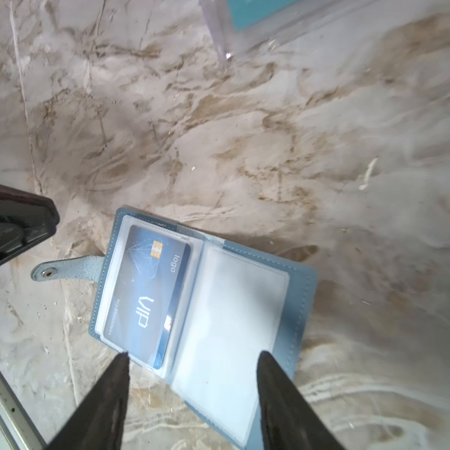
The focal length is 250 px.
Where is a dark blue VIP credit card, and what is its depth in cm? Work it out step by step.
Position in the image: (155, 260)
Opposite edges: (131, 354), (161, 234)
Apparent span = √((161 - 131)² + (354 - 234)²) = 124 px
Physical span ≈ 8.5 cm
Depth = focal length · physical span / apparent span = 250 · 8.5 / 124 = 17.1 cm
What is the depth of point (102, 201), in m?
0.223
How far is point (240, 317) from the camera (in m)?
0.150
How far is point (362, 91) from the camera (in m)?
0.148
